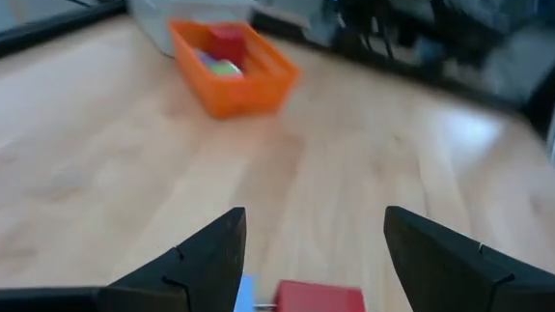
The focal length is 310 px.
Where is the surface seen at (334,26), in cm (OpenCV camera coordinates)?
(10.8, -24.4, 59.1)

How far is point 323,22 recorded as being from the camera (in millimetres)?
626

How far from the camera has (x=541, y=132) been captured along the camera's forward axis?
0.520 m

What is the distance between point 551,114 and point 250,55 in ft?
1.656

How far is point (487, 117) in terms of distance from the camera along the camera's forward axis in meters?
0.528

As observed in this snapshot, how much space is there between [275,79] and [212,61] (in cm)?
9.7

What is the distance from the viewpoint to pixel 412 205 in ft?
1.032

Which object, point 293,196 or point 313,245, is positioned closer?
point 313,245

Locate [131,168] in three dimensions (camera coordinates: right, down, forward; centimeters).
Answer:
(-12.6, 1.1, 27.3)

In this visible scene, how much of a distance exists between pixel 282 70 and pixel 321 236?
21.5 centimetres

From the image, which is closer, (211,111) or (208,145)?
(208,145)

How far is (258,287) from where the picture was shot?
0.215 meters

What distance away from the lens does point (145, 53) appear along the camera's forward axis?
0.433 meters

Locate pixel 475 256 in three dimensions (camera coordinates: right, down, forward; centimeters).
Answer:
(4.3, 2.2, 6.6)

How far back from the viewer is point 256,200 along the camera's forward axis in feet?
0.906

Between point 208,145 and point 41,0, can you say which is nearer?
point 208,145

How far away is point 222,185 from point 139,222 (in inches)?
2.94

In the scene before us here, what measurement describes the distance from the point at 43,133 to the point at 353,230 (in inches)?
11.35

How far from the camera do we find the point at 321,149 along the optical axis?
35.4cm

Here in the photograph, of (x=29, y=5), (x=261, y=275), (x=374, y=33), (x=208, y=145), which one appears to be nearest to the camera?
(x=261, y=275)

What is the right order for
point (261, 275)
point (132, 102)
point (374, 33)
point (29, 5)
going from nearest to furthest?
point (261, 275)
point (132, 102)
point (374, 33)
point (29, 5)

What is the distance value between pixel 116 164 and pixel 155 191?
47 mm

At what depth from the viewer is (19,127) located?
28.1cm
